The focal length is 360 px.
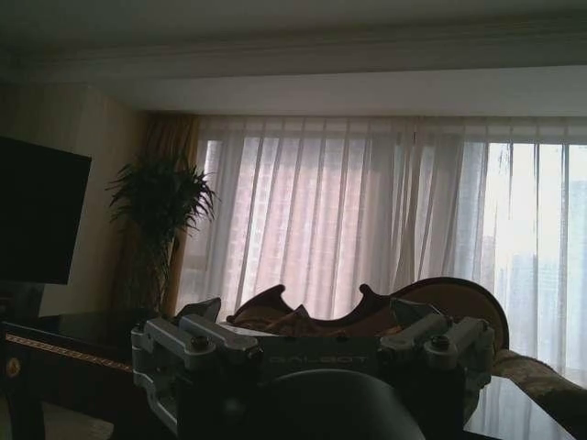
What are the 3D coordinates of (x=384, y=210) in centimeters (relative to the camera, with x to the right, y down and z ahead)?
(75.8, -9.6, 285.9)

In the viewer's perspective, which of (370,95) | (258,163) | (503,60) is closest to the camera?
(503,60)

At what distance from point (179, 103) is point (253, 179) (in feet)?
2.926

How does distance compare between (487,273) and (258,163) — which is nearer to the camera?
(487,273)

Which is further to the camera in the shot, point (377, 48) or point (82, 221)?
point (82, 221)

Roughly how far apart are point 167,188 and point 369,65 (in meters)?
1.518

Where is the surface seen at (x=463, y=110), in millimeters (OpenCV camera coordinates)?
(1240, -799, 2542)

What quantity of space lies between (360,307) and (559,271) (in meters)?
1.467

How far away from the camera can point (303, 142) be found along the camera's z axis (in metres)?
3.129

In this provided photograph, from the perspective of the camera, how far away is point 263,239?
3.093 m

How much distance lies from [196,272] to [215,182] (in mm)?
836

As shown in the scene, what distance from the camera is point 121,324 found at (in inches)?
38.99

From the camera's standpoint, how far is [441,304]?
196.6 cm

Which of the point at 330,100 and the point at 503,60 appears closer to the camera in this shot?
the point at 503,60

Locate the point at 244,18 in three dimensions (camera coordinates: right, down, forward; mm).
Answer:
(-272, -1230, 2152)

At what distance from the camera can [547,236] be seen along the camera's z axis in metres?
2.528

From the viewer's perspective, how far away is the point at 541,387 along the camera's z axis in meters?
1.243

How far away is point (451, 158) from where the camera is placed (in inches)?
110.54

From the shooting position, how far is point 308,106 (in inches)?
111.04

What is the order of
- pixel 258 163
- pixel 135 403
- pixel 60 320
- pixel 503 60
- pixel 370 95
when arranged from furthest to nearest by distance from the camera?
pixel 258 163 > pixel 370 95 > pixel 503 60 > pixel 60 320 > pixel 135 403

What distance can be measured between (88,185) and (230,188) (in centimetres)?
115.3

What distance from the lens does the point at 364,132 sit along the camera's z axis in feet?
9.812

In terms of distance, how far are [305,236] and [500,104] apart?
1.683 meters
